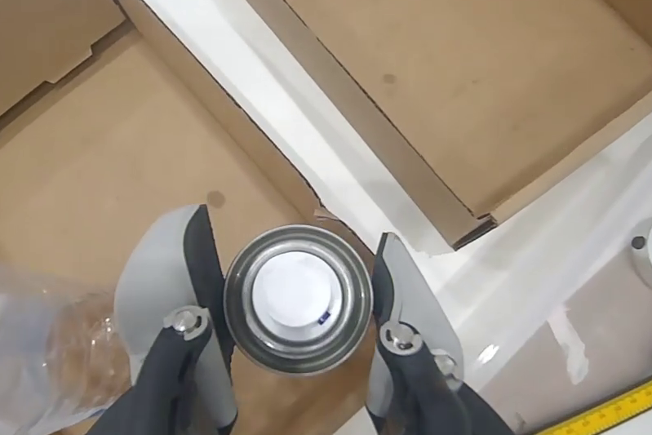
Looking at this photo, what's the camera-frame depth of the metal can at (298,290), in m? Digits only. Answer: 0.115
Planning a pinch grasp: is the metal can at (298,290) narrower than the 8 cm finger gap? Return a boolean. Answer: true
